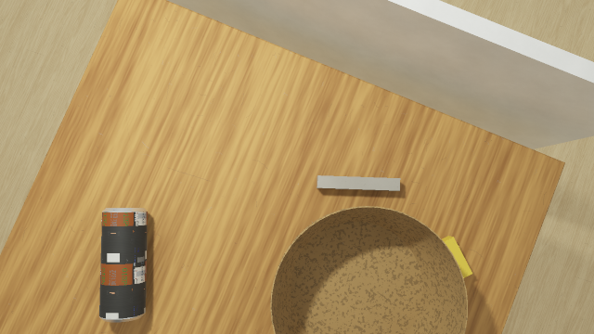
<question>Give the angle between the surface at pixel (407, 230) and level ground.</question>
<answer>73°</answer>
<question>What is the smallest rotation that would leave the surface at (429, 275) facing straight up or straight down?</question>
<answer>68°</answer>
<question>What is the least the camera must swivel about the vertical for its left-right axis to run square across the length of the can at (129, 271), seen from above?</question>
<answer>2°</answer>
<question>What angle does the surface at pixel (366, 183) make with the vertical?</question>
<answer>90°</answer>
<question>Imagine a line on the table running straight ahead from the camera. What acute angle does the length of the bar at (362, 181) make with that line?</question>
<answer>90°</answer>
